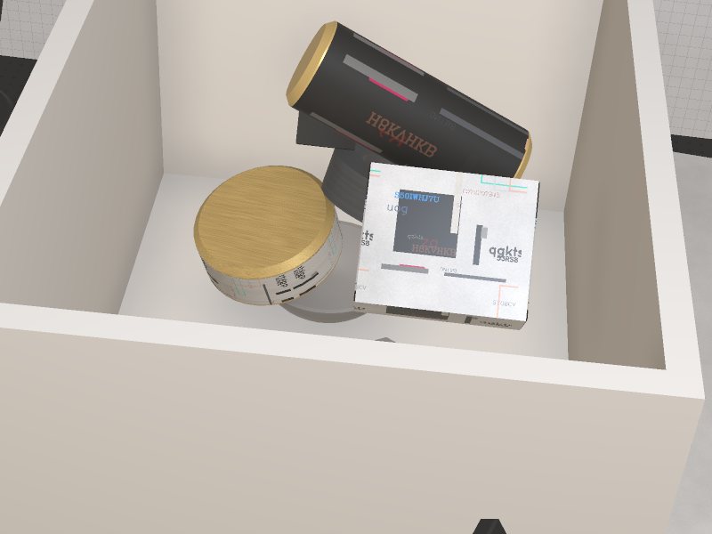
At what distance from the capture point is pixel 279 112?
0.937 meters

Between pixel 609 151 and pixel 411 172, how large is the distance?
10.7cm

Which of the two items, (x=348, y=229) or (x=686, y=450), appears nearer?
(x=686, y=450)

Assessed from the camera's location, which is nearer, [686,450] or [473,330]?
[686,450]

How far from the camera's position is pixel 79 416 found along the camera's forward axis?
1.875 ft

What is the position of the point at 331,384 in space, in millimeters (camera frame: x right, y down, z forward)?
(-9, 45, 547)

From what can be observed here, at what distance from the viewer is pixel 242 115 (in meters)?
0.941

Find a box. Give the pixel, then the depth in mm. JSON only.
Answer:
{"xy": [447, 246], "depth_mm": 757}

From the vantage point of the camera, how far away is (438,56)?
2.948 feet

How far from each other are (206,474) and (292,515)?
4.1cm

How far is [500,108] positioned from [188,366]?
427mm

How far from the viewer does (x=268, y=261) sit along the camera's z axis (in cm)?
82.0

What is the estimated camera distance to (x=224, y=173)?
38.32 inches

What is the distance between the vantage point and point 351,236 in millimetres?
904

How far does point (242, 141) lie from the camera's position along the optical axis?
0.955 meters

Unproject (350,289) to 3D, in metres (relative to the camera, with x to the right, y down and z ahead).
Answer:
(-0.004, 0.014, 0.891)

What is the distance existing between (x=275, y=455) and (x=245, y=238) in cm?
27.5
